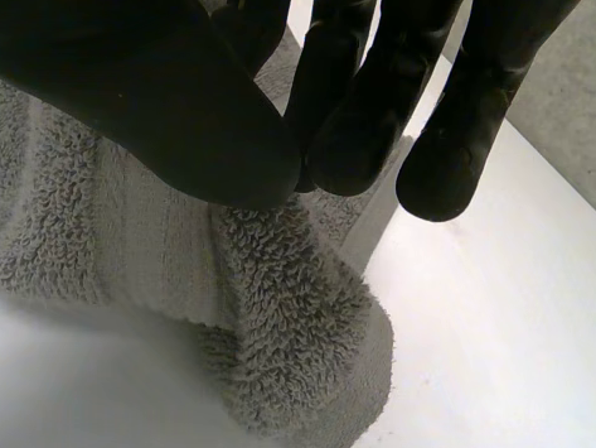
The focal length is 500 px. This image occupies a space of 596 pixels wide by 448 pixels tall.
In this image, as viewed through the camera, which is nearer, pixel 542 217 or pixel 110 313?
pixel 110 313

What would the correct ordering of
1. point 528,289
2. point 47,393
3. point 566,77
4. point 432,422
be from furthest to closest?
point 566,77, point 528,289, point 432,422, point 47,393

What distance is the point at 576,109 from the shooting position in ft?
1.962

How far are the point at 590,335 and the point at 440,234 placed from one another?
13.8 centimetres

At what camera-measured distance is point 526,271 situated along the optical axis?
367 millimetres

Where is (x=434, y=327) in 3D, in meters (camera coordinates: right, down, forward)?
(0.070, 0.053, 0.258)

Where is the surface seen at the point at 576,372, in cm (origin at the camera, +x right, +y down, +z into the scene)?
(17.0, 9.1, 31.0)

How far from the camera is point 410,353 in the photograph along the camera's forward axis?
9.18 inches

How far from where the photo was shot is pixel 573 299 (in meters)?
0.385

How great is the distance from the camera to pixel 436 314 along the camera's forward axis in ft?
0.875

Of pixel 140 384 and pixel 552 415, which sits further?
pixel 552 415

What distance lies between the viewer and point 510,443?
0.762ft

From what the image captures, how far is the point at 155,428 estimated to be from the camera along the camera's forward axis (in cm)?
14.4

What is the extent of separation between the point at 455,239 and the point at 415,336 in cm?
11.2

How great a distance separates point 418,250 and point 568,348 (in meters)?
0.124

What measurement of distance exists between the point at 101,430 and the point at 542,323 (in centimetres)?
28.6

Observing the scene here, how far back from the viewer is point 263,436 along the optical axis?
0.517ft

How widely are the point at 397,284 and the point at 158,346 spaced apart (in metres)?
0.146

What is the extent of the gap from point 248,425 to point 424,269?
165 mm

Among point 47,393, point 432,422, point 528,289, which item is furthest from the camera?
point 528,289

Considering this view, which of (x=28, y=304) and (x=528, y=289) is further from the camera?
(x=528, y=289)

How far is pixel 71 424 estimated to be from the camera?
5.20 inches

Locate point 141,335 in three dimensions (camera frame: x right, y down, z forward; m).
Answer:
(-0.050, 0.035, 0.156)
